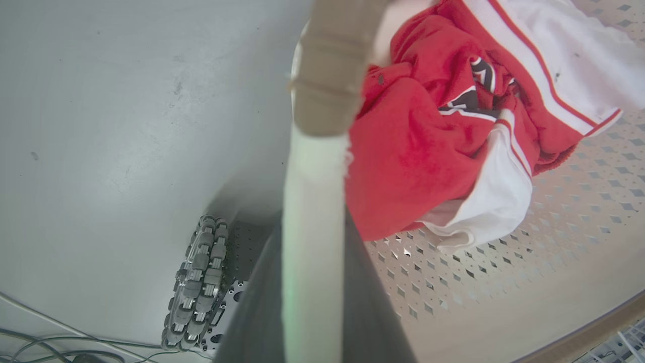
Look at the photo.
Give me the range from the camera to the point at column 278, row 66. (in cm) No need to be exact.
38 cm
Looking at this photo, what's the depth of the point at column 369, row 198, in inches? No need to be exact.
7 in
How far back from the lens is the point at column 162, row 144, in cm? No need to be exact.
40 cm
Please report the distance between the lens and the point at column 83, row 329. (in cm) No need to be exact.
53 cm
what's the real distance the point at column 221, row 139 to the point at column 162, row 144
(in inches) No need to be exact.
4 in
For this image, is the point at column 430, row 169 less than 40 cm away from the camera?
yep
